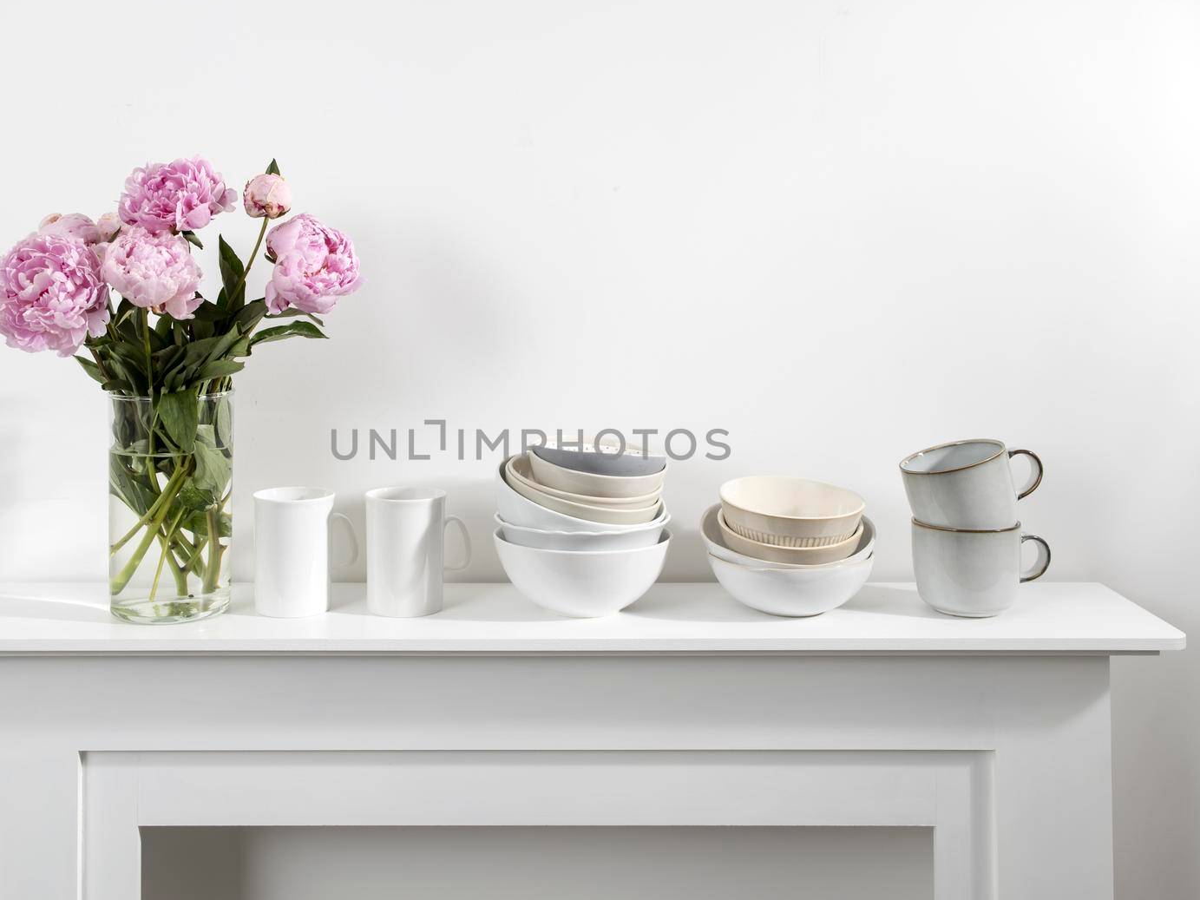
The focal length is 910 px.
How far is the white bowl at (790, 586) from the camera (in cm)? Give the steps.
Endpoints: (710, 566), (872, 569)
True size: about 15.5 cm
Size in the image = sqrt((872 - 710)^2 + (569 - 566)^2) = 162 px
Distance = focal length * true size / size in the image = 910 * 15.5 / 162 = 87.1 cm
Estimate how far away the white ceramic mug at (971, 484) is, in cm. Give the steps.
Endpoints: (899, 472), (1043, 472)
True size: about 13.8 cm
Size in the image = 1043 - 899 = 144 px
Distance = focal length * true size / size in the image = 910 * 13.8 / 144 = 87.2 cm
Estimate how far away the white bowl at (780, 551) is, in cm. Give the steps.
Endpoints: (719, 536), (860, 546)
True size: about 13.7 cm
Size in the image = sqrt((860 - 719)^2 + (546 - 536)^2) = 141 px
Distance = focal length * true size / size in the image = 910 * 13.7 / 141 = 88.4 cm
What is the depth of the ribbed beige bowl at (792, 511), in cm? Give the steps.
Endpoints: (719, 498), (863, 516)
True size: about 15.1 cm
Size in the image = sqrt((863 - 719)^2 + (516 - 498)^2) = 145 px
Distance = focal length * true size / size in the image = 910 * 15.1 / 145 = 94.8 cm
